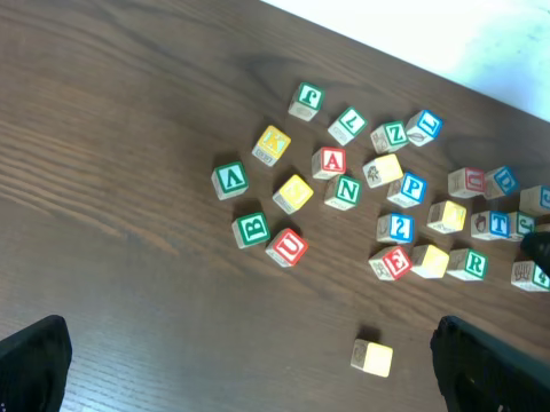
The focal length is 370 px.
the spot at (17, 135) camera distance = 37.2 centimeters
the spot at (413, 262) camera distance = 46.7 centimeters
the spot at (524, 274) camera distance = 49.5 centimeters
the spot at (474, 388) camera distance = 7.9 centimeters
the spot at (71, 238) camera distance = 36.7 centimeters
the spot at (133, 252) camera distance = 38.2 centimeters
